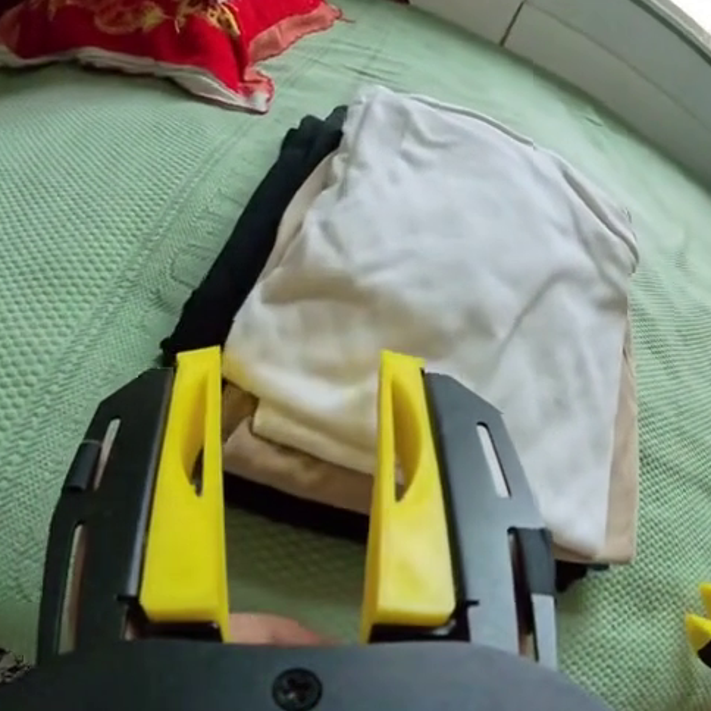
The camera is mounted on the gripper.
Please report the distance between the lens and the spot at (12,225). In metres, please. 0.226 metres
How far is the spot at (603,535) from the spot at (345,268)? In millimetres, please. 217 millimetres
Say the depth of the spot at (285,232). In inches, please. 8.6 inches
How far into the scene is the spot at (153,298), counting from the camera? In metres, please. 0.238 metres
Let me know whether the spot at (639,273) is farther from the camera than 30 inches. no
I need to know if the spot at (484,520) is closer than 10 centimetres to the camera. yes
